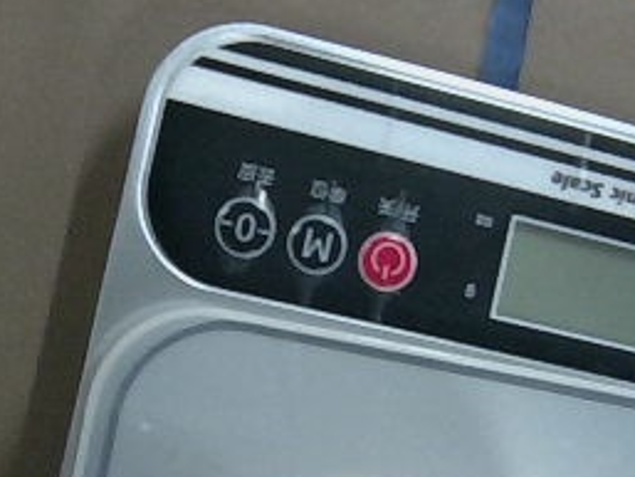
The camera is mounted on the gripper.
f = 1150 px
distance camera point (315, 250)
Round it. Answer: 0.22 m
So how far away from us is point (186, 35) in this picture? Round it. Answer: 0.24 m
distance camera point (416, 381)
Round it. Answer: 0.21 m
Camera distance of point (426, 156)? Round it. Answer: 0.23 m
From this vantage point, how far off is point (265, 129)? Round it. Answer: 0.22 m
